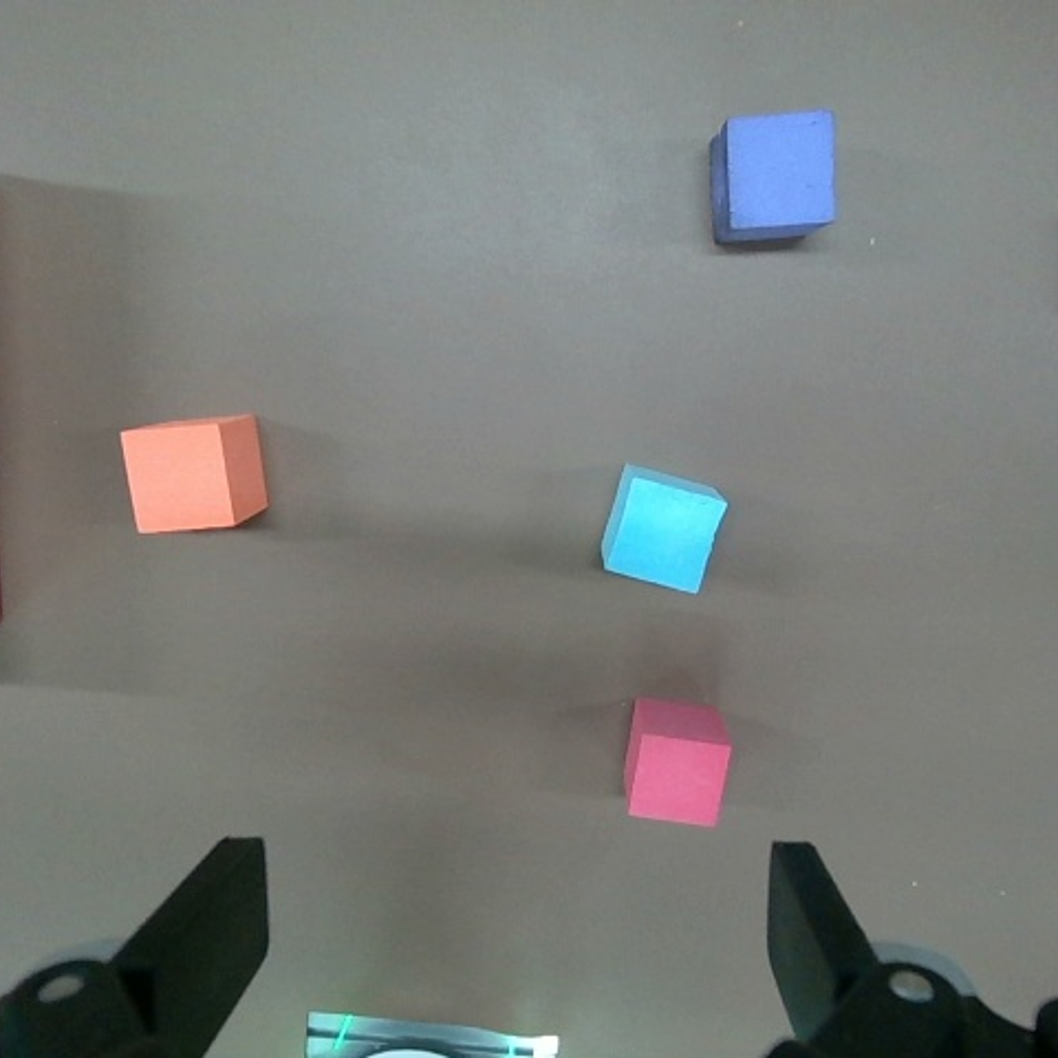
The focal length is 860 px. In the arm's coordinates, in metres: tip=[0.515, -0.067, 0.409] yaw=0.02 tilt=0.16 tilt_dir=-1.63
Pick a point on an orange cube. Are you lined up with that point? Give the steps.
Orange cube: at (197, 472)
Spot straight below the gripper: (566, 476)
Offset right in the image ≈ -0.219 m
Offset up in the image ≈ 0.018 m
Image right, in the arm's axes = (cos(yaw), sin(yaw)) = (cos(0.02), sin(0.02)) = (1.000, 0.020)
Image up, in the arm's axes = (-sin(yaw), cos(yaw)) = (-0.020, 1.000)
Move = offset right · image right + offset up · image up = -0.219 · (1.000, 0.020) + 0.018 · (-0.020, 1.000) = (-0.219, 0.014) m
New position = tip + move = (0.515, -0.067) + (-0.219, 0.014) = (0.296, -0.053) m
Length of the move = √((-0.219)² + 0.014²) = 0.219 m
Lined up (within 0.02 m)? 0.219 ≥ 0.02, so no
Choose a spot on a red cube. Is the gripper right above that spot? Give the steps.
Red cube: at (675, 761)
Spot straight below the gripper: (566, 476)
Offset right in the image ≈ 0.066 m
Offset up in the image ≈ -0.176 m
Image right, in the arm's axes = (cos(yaw), sin(yaw)) = (cos(0.02), sin(0.02)) = (1.000, 0.020)
Image up, in the arm's axes = (-sin(yaw), cos(yaw)) = (-0.020, 1.000)
Move = offset right · image right + offset up · image up = 0.066 · (1.000, 0.020) + (-0.176) · (-0.020, 1.000) = (0.070, -0.175) m
New position = tip + move = (0.515, -0.067) + (0.070, -0.175) = (0.585, -0.242) m
Length of the move = √(0.070² + (-0.175)²) = 0.188 m
Lined up (within 0.02 m)? 0.188 ≥ 0.02, so no
